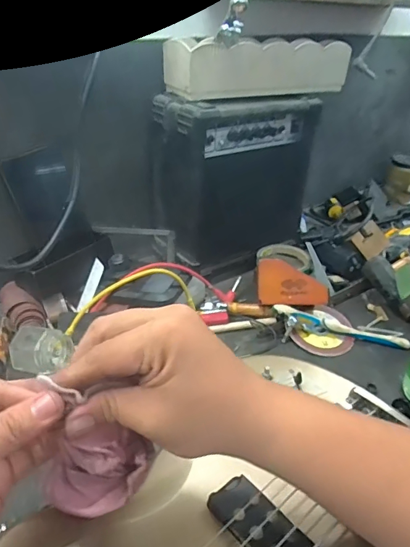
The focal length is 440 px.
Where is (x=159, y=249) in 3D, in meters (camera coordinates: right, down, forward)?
(-0.076, -0.041, 0.734)

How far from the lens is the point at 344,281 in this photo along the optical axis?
0.694 m

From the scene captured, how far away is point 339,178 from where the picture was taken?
3.287 ft

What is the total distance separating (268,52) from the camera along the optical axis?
23.06 inches

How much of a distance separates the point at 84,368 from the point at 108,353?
1.9cm

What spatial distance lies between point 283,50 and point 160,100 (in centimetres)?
18.1

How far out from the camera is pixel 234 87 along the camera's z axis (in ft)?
1.940

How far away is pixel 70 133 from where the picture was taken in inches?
23.23

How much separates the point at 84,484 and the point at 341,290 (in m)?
0.505

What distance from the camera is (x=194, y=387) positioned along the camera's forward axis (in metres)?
0.266

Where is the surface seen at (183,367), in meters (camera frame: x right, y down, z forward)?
(-0.013, 0.056, 0.263)

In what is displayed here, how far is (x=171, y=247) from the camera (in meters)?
0.694

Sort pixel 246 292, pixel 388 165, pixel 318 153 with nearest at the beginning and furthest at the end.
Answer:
pixel 246 292
pixel 318 153
pixel 388 165

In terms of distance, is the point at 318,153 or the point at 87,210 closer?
the point at 87,210

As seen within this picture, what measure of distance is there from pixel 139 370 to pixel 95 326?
0.045 metres

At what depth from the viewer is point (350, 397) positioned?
0.444 m

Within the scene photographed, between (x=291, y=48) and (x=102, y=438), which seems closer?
(x=102, y=438)

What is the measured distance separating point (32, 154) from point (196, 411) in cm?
44.3

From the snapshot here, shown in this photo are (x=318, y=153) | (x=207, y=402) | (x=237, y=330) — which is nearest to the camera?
(x=207, y=402)

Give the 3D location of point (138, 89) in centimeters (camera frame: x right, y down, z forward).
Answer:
(-9.4, -25.7, 61.4)

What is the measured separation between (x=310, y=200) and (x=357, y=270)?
0.329 m

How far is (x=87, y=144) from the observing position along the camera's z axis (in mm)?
610

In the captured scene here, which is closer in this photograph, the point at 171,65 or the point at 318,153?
the point at 171,65
